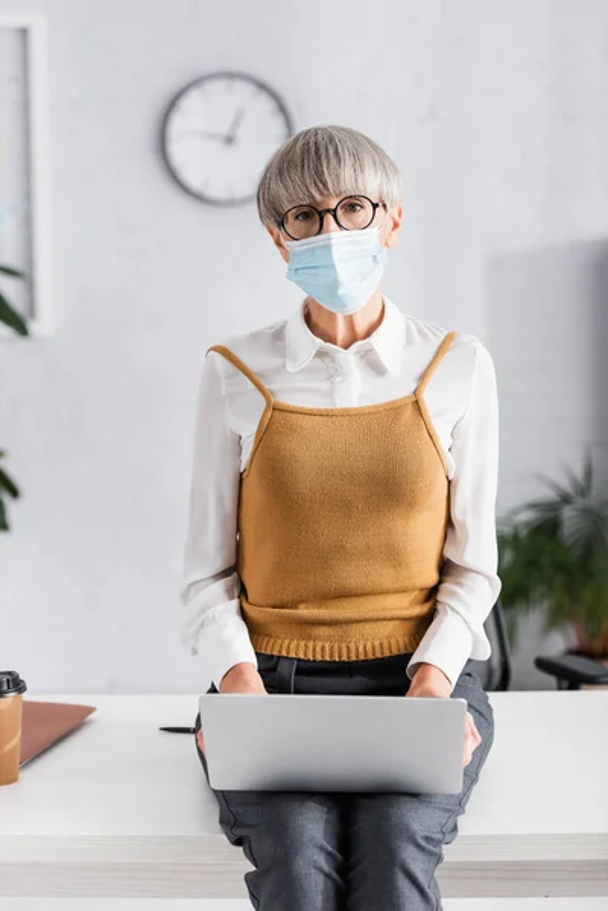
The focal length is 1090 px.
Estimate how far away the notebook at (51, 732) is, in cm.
151.7
